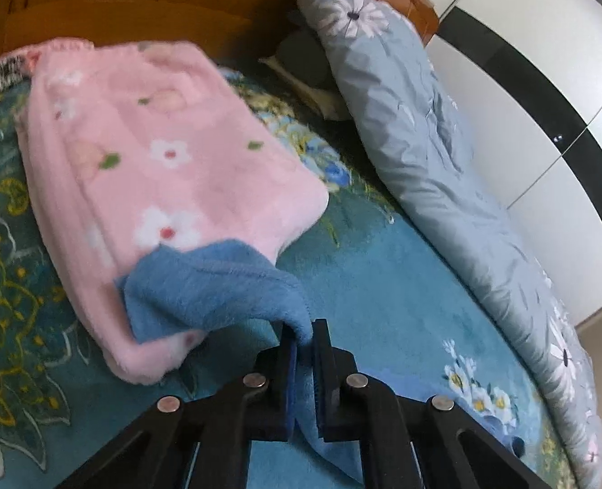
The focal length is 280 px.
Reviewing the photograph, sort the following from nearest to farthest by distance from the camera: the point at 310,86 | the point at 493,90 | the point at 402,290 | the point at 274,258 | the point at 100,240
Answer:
1. the point at 100,240
2. the point at 274,258
3. the point at 402,290
4. the point at 310,86
5. the point at 493,90

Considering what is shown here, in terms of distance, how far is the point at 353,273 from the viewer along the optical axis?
309 millimetres

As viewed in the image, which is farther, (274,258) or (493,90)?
(493,90)

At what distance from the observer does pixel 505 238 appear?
0.571m

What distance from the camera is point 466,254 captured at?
43.1 centimetres

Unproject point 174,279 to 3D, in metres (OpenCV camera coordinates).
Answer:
(-0.052, 0.014, 0.105)

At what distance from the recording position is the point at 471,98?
1.222 metres

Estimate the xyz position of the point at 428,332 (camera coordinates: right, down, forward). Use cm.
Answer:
(16.4, 11.2, 31.6)

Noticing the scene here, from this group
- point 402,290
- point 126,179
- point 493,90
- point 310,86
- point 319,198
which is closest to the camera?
point 126,179

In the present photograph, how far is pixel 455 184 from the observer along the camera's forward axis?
1.772 ft

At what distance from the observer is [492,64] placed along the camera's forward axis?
106.1 cm

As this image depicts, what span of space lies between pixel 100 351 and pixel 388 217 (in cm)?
42.4

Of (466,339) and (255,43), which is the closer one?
(466,339)

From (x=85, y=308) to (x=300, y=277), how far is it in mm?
192

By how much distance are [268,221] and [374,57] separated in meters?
0.435

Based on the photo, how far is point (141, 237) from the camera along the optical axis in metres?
0.125

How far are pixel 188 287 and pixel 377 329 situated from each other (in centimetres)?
22.4

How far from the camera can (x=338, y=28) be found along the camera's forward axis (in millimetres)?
395

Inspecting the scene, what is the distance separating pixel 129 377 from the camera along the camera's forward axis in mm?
112

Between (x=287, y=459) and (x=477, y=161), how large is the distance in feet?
5.599

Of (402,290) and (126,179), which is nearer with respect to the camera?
(126,179)

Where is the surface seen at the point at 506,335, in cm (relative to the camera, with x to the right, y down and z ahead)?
(40.8, 17.6, 41.7)

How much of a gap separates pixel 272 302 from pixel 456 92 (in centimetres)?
174.1
